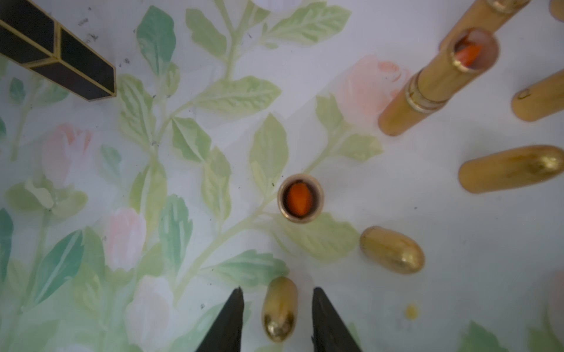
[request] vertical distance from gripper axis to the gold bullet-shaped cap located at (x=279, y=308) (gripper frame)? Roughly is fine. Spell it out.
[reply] Four millimetres down
